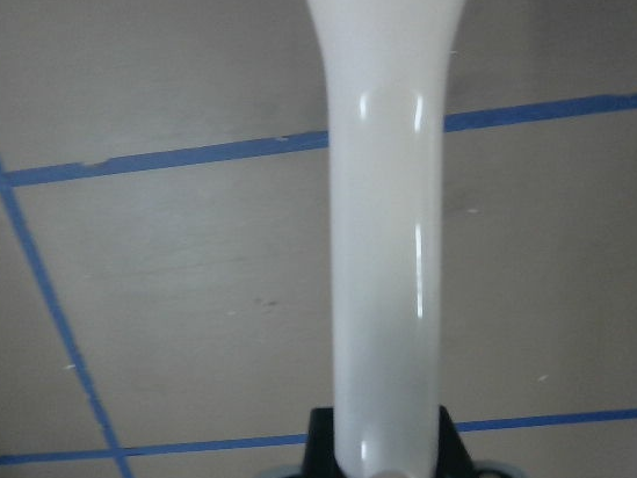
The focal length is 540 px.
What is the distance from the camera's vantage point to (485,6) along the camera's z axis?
276mm

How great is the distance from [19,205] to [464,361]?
1.034ft

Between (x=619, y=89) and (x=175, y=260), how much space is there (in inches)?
11.18

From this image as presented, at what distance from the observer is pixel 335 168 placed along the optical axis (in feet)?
0.382

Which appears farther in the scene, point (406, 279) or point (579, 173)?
point (579, 173)

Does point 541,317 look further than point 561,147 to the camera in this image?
Yes

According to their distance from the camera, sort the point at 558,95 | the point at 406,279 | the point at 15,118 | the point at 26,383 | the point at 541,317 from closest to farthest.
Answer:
the point at 406,279
the point at 558,95
the point at 15,118
the point at 541,317
the point at 26,383

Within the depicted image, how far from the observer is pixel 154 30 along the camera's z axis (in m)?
0.292

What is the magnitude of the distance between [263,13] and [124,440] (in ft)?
1.135

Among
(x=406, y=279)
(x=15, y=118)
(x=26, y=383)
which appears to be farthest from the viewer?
(x=26, y=383)

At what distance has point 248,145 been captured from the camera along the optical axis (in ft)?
1.044

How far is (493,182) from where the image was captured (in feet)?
1.050

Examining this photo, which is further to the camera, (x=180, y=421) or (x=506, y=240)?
(x=180, y=421)

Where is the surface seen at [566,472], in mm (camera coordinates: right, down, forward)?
(203, 191, 430)

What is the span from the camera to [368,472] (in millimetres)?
121

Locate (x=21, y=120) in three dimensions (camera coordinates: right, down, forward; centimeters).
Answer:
(-17.2, -6.9, 31.9)

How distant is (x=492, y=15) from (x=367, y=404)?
0.769ft

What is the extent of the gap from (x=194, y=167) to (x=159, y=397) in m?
0.192

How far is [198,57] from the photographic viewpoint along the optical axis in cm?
29.7

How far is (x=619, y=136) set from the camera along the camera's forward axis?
0.303m

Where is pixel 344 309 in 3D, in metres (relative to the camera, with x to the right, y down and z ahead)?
(0.006, 0.016, 0.119)

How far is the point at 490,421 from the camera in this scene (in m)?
0.409

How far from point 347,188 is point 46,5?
0.255m
